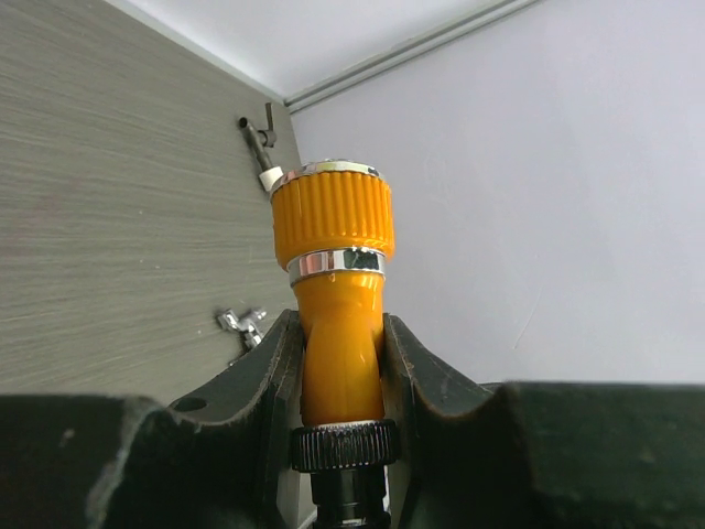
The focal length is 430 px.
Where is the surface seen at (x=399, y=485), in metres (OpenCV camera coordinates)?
(0.009, 0.044, 0.086)

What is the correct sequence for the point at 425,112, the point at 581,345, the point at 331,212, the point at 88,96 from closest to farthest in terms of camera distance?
the point at 331,212 < the point at 88,96 < the point at 581,345 < the point at 425,112

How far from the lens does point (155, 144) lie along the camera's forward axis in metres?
0.528

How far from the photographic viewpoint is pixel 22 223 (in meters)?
0.363

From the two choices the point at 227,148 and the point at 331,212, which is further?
the point at 227,148

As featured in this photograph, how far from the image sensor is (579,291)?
72.2 cm

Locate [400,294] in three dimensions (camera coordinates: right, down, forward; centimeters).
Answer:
(9.1, 5.4, 83.9)

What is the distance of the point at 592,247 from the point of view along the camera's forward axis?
71.7 cm

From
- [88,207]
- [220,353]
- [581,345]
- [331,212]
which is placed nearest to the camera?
[331,212]

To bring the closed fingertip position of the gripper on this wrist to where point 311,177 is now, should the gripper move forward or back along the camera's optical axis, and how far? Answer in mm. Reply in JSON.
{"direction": "back", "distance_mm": 19}

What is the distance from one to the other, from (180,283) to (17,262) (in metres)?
0.172

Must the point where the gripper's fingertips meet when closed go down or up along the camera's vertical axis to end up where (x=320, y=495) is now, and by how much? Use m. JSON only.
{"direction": "down", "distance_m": 0.034}

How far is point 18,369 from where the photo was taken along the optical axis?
33.3cm

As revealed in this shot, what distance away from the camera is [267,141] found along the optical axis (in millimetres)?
735

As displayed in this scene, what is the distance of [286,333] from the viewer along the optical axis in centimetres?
12.0

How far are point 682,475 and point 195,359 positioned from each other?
51.9 centimetres

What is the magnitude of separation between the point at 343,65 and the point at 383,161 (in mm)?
206

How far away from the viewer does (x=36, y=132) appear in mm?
394

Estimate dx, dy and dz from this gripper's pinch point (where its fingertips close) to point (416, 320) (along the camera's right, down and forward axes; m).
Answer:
(0.124, 0.083, 0.677)

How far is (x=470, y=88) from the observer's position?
79.6cm

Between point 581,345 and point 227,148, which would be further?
point 581,345

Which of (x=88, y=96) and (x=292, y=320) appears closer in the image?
(x=292, y=320)

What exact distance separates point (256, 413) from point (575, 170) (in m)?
0.789

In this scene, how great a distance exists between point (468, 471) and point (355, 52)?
881mm

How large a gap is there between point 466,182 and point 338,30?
1.145 feet

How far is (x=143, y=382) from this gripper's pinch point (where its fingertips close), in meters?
0.361

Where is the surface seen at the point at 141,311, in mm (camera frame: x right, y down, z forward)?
(-221, 46, 448)
